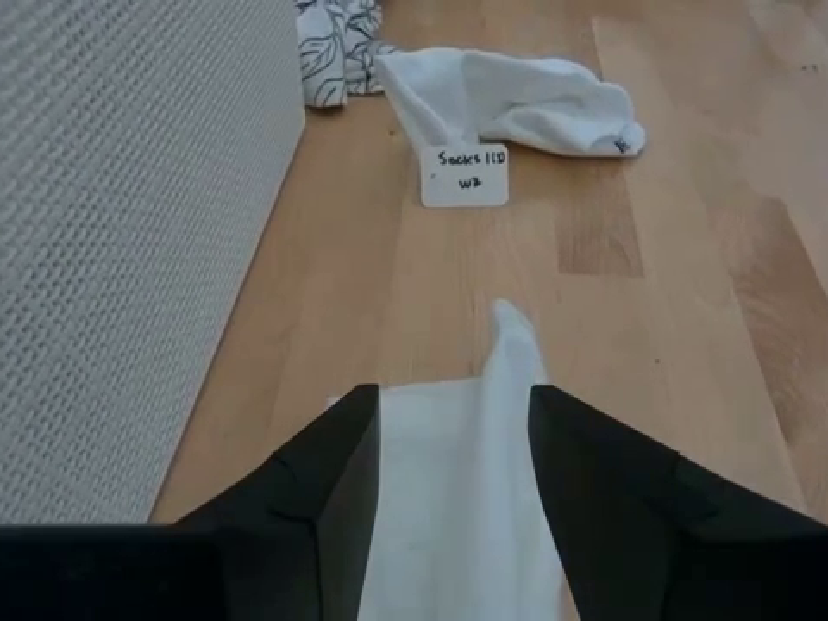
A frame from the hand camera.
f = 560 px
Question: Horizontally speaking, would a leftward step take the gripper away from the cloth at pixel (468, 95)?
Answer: yep

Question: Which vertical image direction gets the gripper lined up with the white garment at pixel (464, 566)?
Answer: down

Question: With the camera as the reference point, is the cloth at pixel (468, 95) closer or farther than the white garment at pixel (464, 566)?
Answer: farther

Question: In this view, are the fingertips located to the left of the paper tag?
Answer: yep

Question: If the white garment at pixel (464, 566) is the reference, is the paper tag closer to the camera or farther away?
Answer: farther

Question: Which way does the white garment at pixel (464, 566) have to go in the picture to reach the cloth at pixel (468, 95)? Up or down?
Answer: up

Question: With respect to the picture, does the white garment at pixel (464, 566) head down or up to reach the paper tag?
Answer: up

